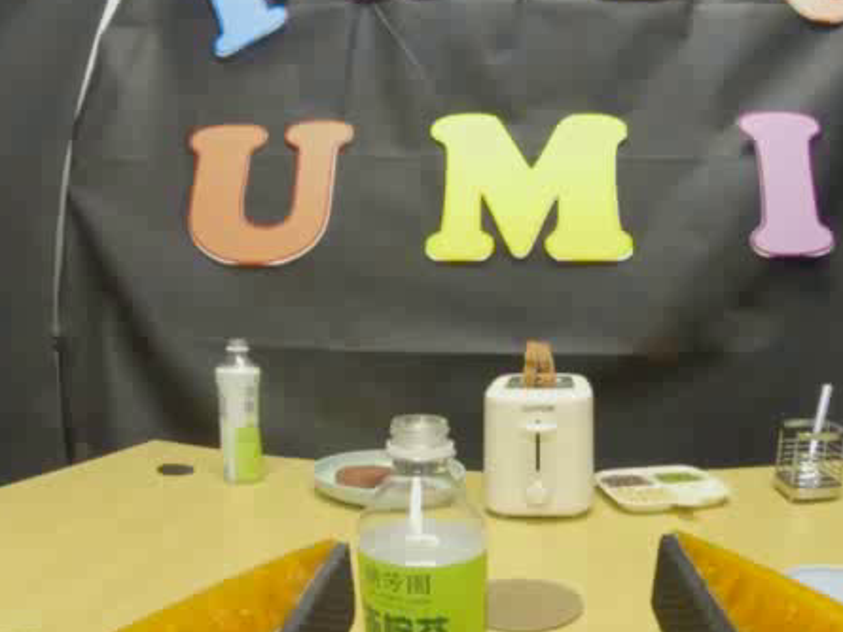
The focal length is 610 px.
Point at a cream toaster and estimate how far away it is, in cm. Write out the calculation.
Location: (538, 443)
Opposite edges: (485, 444), (591, 444)
Size in pixels = 591 - 485 = 106 px
Physical size: about 11.1 cm
Distance = focal length * physical size / size in pixels = 610 * 11.1 / 106 = 63.9 cm
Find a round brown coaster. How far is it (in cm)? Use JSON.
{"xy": [535, 606], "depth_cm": 39.4}
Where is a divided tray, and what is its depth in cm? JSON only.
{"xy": [663, 487], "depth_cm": 68.7}
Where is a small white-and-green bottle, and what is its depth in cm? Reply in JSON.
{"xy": [239, 415], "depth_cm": 69.8}
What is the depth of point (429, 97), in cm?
96.2
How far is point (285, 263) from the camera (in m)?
0.935
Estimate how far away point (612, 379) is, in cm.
92.9
